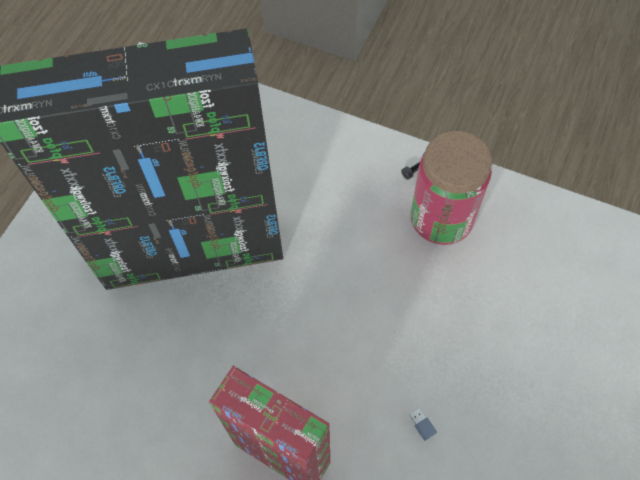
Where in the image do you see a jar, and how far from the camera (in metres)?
(450,187), 0.722 metres

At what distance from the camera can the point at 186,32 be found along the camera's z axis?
206.9cm

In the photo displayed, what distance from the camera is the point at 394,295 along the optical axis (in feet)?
2.644

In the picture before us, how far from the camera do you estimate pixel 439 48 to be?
2027 millimetres

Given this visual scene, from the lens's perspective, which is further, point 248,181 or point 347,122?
point 347,122

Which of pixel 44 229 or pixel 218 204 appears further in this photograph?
pixel 44 229

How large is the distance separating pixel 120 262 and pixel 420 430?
35.2 cm

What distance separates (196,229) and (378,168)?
25.7 centimetres

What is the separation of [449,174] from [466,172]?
0.056 feet

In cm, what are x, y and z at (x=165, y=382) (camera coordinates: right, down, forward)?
(-16.2, 14.9, 76.6)

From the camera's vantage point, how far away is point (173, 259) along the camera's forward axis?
2.553ft

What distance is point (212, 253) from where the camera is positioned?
78.2 cm

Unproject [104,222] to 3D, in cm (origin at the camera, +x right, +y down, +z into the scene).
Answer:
(-20.2, -1.6, 68.6)

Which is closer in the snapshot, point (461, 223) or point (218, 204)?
point (218, 204)

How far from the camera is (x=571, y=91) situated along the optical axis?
1952 mm

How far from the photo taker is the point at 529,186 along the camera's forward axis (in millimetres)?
866

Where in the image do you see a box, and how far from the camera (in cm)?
(272, 427), 56.9 cm

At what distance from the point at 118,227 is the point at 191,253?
0.097 m

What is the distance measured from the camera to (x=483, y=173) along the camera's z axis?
2.377 ft
